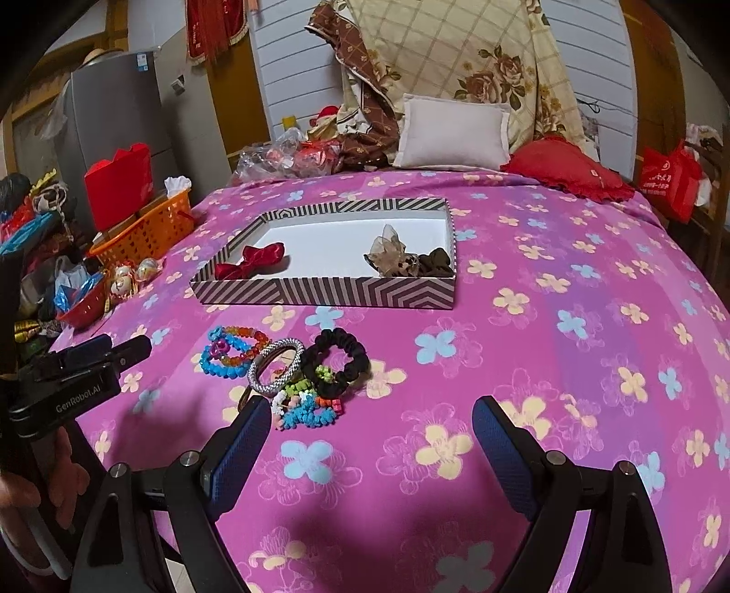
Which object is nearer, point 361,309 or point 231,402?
point 231,402

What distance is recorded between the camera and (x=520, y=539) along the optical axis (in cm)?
11.0

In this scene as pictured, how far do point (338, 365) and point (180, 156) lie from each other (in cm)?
197.7

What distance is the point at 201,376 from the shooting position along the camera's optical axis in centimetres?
24.3

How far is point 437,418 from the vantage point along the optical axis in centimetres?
18.5

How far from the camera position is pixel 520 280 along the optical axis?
0.284m

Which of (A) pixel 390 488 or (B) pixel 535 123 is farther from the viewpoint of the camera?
(B) pixel 535 123

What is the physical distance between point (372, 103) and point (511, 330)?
1026 millimetres

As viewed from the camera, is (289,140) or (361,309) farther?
(289,140)

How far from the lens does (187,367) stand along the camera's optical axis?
255mm

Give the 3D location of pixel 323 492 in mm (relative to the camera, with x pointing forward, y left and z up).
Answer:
(156, 28, -107)

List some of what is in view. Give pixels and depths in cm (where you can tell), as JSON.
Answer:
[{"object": "striped shallow cardboard tray", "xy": [320, 294], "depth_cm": 28.4}, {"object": "soft black fabric scrunchie", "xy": [338, 361]}]

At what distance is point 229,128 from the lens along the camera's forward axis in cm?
112.8

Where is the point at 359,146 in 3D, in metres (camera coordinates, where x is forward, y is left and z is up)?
(0.865, 0.028, 0.637)

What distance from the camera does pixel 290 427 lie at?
19.3 cm

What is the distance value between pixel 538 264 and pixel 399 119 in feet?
3.065

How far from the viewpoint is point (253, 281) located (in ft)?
0.943

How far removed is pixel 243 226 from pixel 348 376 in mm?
509
